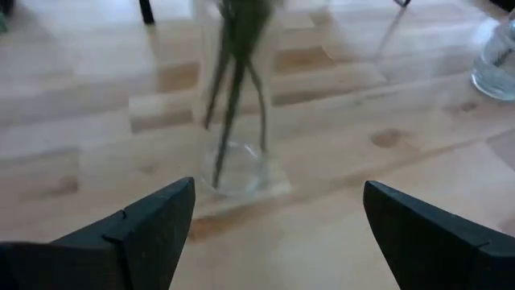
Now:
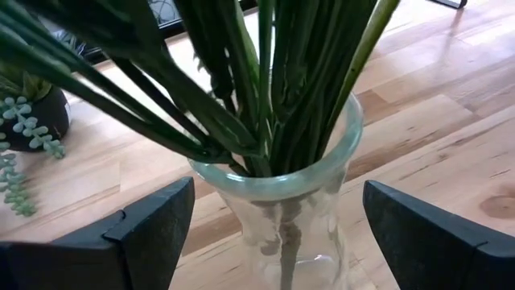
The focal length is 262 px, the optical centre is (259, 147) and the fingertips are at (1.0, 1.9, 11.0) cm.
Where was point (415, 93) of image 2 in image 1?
[353, 58]
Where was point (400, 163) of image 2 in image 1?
[327, 101]
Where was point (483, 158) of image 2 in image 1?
[384, 109]
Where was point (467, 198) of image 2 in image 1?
[363, 132]
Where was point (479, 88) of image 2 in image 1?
[398, 65]
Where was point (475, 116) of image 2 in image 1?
[388, 83]
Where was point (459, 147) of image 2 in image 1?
[370, 99]
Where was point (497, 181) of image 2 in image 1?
[387, 126]
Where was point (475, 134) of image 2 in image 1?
[383, 94]
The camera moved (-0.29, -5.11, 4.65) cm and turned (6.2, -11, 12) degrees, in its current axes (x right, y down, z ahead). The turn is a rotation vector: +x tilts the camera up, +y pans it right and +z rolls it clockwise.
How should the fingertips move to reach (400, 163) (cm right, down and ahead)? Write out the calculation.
In image 1: (327, 101)
Lens distortion: small
Without the rotation = (327, 101) rotated by (-6.2, 11, -12) degrees = (373, 108)
Shift in y = 108 - 163 = -55 px
Pixels from centre = 108 - 147 = -39 px
Depth = (focal length · move down - pixels from centre · move ahead) / shift = (262 · (-5.11) - (-39) · 4.65) / (-55) = (-1338.82 - (-181.35)) / (-55) = -1157.47 / (-55) = 21.0 cm
Right of the camera ≈ 11.4 cm
Down from the camera ≈ 1.4 cm
From the fingertips = (right, down, depth) - fingertips = (11.4, 1.4, 21.0) - (1.0, 1.9, 11.0) = (10.4, -0.5, 10.0) cm
Between the fingers? no
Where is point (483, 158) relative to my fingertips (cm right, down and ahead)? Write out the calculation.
In image 1: (384, 109)
Lens distortion: small
Without the rotation = (384, 109) rotated by (-6.2, 11, -12) degrees = (440, 102)
Shift in y = 102 - 158 = -56 px
Pixels from centre = 102 - 147 = -45 px
Depth = (focal length · move down - pixels from centre · move ahead) / shift = (262 · (-5.11) - (-45) · 4.65) / (-56) = (-1338.82 - (-209.25)) / (-56) = -1129.57 / (-56) = 20.2 cm
Right of the camera ≈ 17.6 cm
Down from the camera ≈ 0.9 cm
From the fingertips = (right, down, depth) - fingertips = (17.6, 0.9, 20.2) - (1.0, 1.9, 11.0) = (16.6, -1.0, 9.2) cm
Between the fingers? no
